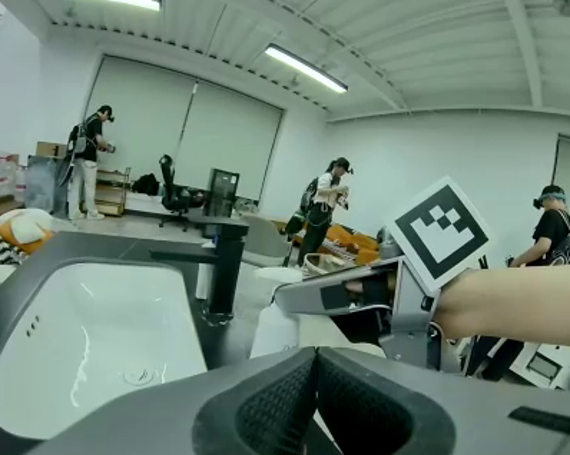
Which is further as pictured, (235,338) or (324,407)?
(235,338)

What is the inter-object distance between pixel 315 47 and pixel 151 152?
10.347ft

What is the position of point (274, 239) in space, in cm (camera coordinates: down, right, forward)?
(8.8, -8.0, 158.6)

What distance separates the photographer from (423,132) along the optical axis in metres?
2.85

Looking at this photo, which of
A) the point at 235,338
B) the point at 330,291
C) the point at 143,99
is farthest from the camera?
the point at 143,99

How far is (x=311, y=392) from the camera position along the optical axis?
0.286ft

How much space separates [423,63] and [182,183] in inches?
168.94

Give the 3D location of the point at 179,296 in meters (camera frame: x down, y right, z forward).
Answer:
(0.154, -0.243, 0.464)

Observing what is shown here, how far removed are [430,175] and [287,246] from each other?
251.4cm

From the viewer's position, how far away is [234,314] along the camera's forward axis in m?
0.41

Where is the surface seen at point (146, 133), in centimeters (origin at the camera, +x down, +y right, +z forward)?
(-166.8, -246.3, 346.4)

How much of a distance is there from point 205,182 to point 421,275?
4.48 meters

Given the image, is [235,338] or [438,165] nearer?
[235,338]

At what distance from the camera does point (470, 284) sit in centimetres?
12.9

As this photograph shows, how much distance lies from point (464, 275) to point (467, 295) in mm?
16

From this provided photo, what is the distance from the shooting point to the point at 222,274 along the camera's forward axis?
1.257 ft

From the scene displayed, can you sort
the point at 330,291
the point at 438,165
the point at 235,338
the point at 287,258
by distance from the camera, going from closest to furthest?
the point at 330,291 → the point at 235,338 → the point at 287,258 → the point at 438,165

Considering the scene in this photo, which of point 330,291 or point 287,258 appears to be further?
point 287,258

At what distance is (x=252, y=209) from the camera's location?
15.564 ft

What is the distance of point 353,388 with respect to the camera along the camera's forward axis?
0.07 metres

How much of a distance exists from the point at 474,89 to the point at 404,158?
1.45 metres

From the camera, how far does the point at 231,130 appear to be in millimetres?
4124

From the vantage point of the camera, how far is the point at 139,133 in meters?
3.40
